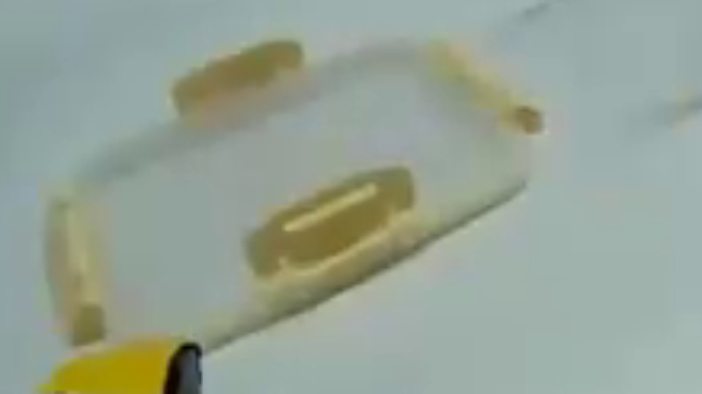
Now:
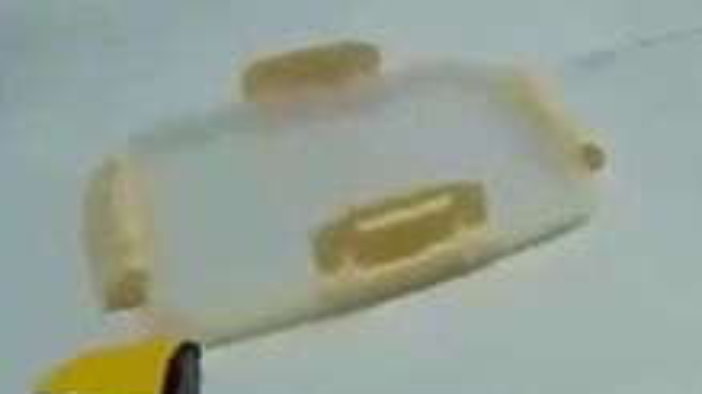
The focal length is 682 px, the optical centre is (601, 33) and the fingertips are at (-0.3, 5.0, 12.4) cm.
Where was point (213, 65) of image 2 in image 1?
[150, 84]
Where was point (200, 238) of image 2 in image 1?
[146, 262]
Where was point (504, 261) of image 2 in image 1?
[447, 238]
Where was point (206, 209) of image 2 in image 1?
[152, 231]
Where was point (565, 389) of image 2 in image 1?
[516, 363]
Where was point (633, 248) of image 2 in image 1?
[577, 206]
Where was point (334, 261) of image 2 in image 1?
[271, 265]
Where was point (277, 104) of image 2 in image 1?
[209, 114]
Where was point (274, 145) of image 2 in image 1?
[208, 157]
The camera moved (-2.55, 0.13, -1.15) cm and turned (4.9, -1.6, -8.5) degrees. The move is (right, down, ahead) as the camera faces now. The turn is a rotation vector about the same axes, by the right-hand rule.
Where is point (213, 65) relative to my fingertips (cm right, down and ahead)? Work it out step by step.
Match in image 1: (150, 84)
Lens distortion: too large to triangulate
Depth by eye ≈ 29.5 cm
Right of the camera ≈ -19.0 cm
Down from the camera ≈ 1.6 cm
From the fingertips = (right, down, depth) − fingertips = (-19.0, 1.6, 29.5) − (-0.3, 5.0, 12.4) = (-18.7, -3.4, 17.1) cm
Between the fingers? no
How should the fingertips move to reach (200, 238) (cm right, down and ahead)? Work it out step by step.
Match in image 1: (146, 262)
Lens distortion: too large to triangulate
Depth by eye ≈ 20.6 cm
Right of the camera ≈ -14.4 cm
Down from the camera ≈ 7.4 cm
From the fingertips = (right, down, depth) − fingertips = (-14.4, 7.4, 20.6) − (-0.3, 5.0, 12.4) = (-14.1, 2.4, 8.2) cm
Between the fingers? no
